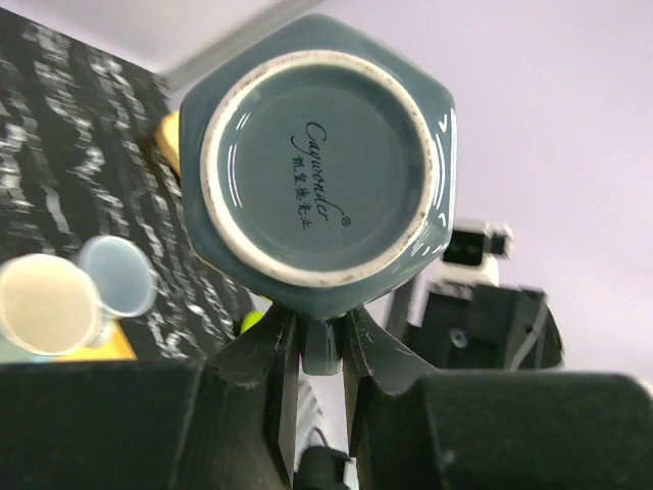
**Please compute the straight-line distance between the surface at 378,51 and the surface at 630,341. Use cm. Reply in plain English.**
Between the surface at 378,51 and the surface at 630,341, the distance is 86.4 cm.

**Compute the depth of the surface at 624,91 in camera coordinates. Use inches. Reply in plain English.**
From the lens, the surface at 624,91 is about 25.9 in away.

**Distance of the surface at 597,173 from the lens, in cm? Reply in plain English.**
The distance between the lens and the surface at 597,173 is 68.8 cm.

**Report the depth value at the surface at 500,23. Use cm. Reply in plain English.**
Relative to the camera, the surface at 500,23 sits at a depth of 69.2 cm.

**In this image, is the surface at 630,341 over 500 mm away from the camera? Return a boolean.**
true

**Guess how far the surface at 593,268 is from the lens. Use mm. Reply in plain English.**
The surface at 593,268 is at a depth of 714 mm.

